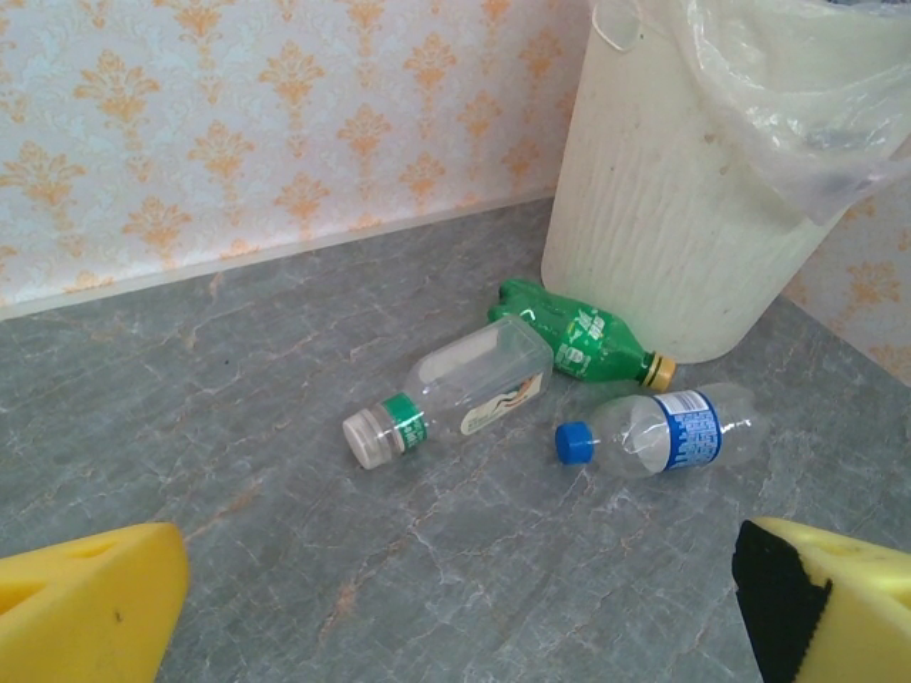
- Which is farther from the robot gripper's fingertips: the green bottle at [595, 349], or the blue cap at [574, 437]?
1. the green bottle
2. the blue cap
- 1. the green bottle
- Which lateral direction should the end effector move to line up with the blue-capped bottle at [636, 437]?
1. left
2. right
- 2. right
